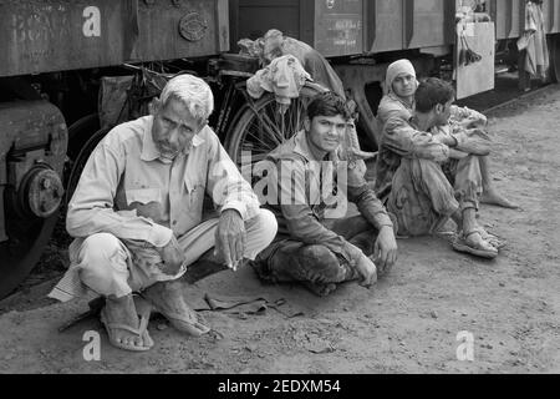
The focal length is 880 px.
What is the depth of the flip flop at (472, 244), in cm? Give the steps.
Edge pixels: (452, 239), (498, 251)
True size: about 30.2 cm
Apparent size = sqrt((498 - 452)^2 + (251 - 239)^2) = 48 px
Distance = focal length * true size / apparent size = 880 * 30.2 / 48 = 553.7 cm
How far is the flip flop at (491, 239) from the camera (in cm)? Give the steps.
Edge pixels: (478, 227), (504, 247)
True size: about 21.3 cm
Apparent size = sqrt((504 - 478)^2 + (247 - 227)^2) = 33 px
Distance = focal length * true size / apparent size = 880 * 21.3 / 33 = 568.0 cm
